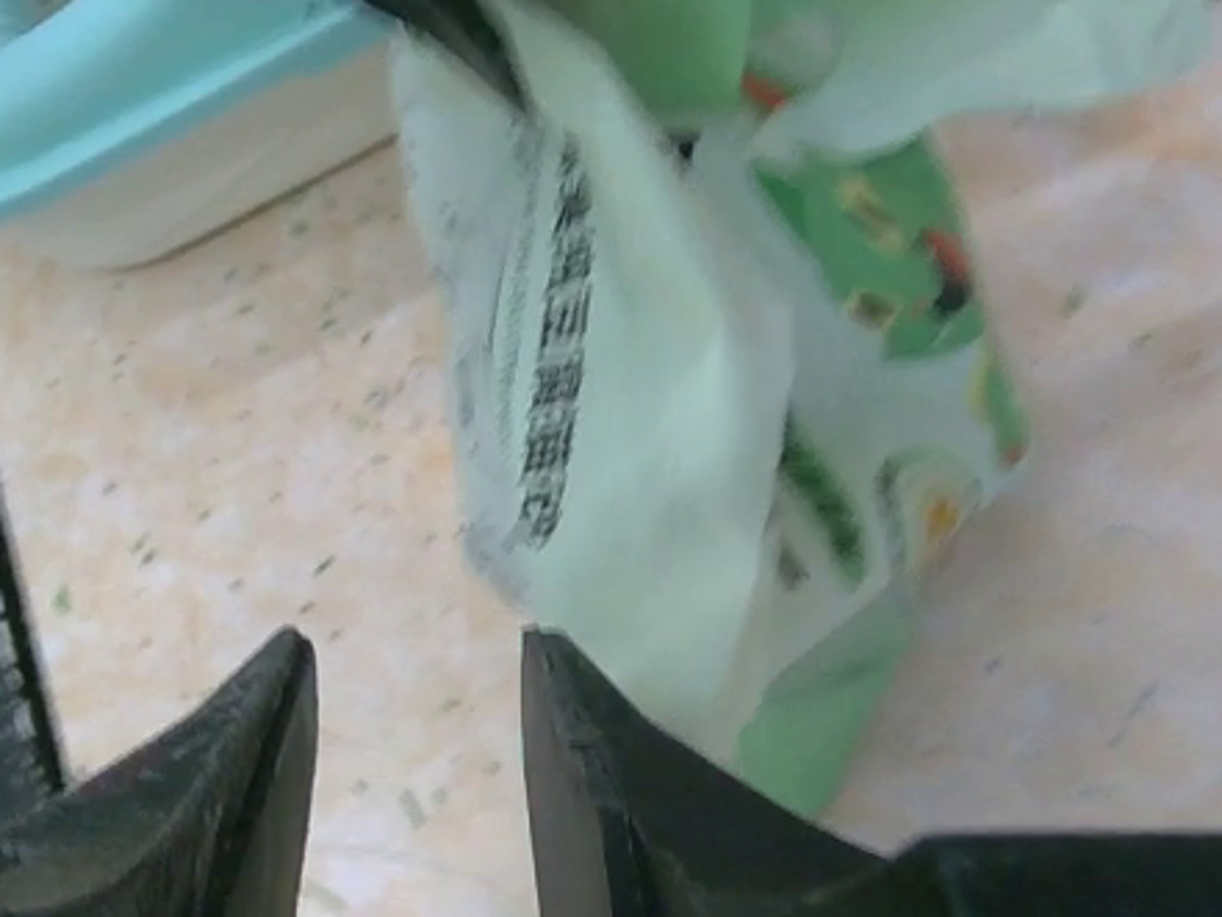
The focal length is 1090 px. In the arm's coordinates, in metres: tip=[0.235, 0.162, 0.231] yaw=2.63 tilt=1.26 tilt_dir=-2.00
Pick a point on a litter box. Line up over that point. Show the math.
Litter box: pixel (62, 59)
Spot straight below the gripper: (594, 816)
Gap right in the image ≈ -0.158 m
Gap up in the image ≈ 0.242 m
Image right, in the arm's axes = (cos(yaw), sin(yaw)) = (cos(2.63), sin(2.63)) = (-0.872, 0.490)
Image up, in the arm's axes = (-sin(yaw), cos(yaw)) = (-0.490, -0.872)
Move = gap right × image right + gap up × image up = -0.158 × (-0.872, 0.490) + 0.242 × (-0.490, -0.872) = (0.019, -0.288) m
New position = tip + move = (0.235, 0.162) + (0.019, -0.288) = (0.254, -0.126) m
Length of the move = √(0.019² + (-0.288)²) = 0.289 m
Lined up to begin with (within 0.02 m)? 0.289 ≥ 0.02, so no
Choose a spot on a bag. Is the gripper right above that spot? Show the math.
Bag: pixel (647, 441)
Spot straight below the gripper: (594, 816)
Gap right in the image ≈ 0.031 m
Gap up in the image ≈ 0.040 m
Image right, in the arm's axes = (cos(yaw), sin(yaw)) = (cos(2.63), sin(2.63)) = (-0.872, 0.490)
Image up, in the arm's axes = (-sin(yaw), cos(yaw)) = (-0.490, -0.872)
Move = gap right × image right + gap up × image up = 0.031 × (-0.872, 0.490) + 0.040 × (-0.490, -0.872) = (-0.047, -0.020) m
New position = tip + move = (0.235, 0.162) + (-0.047, -0.020) = (0.188, 0.142) m
Length of the move = √((-0.047)² + (-0.020)²) = 0.051 m
Lined up (within 0.02 m)? 0.051 ≥ 0.02, so no
